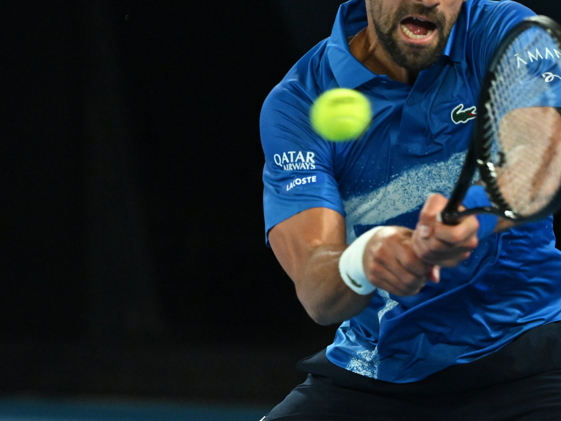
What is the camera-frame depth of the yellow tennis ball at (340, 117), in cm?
1289.8
